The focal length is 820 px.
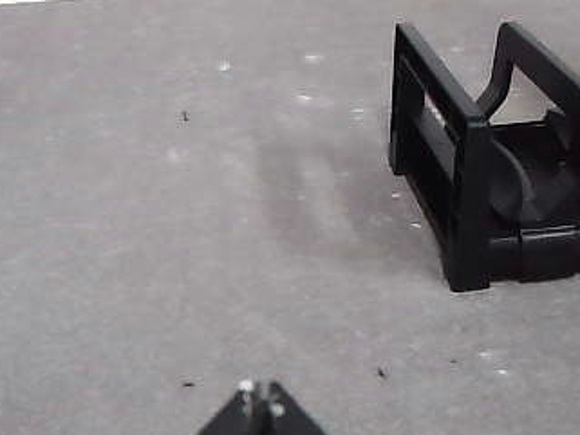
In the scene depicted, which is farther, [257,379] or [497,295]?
[497,295]

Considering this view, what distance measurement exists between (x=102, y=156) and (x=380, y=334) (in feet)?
0.719

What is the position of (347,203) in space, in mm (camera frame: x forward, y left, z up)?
(419, -29, 7)

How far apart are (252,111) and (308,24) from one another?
168 mm

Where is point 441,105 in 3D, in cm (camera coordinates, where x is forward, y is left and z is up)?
(34.6, -6.3, 4.7)

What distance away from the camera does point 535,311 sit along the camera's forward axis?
1.112ft

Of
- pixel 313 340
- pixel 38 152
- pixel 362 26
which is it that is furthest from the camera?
pixel 362 26

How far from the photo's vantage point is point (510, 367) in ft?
1.017

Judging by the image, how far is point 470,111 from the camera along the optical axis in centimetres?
32.1

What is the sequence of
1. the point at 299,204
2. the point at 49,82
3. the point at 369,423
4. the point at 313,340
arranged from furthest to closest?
1. the point at 49,82
2. the point at 299,204
3. the point at 313,340
4. the point at 369,423

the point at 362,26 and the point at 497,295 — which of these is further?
the point at 362,26

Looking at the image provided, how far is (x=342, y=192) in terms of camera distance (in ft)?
1.407

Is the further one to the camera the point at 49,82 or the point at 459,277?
the point at 49,82

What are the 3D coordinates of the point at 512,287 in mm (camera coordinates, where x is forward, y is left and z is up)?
(353, -95, -30)

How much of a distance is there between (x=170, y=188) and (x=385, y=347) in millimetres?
167

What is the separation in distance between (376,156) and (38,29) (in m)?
0.352

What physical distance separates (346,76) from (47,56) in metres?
0.227

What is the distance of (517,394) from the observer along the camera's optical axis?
0.979 feet

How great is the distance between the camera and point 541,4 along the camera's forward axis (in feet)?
2.222

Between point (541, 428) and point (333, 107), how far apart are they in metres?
0.282

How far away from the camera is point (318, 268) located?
1.215ft

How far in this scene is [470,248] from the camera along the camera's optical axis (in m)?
0.346

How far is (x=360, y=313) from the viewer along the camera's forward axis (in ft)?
1.118
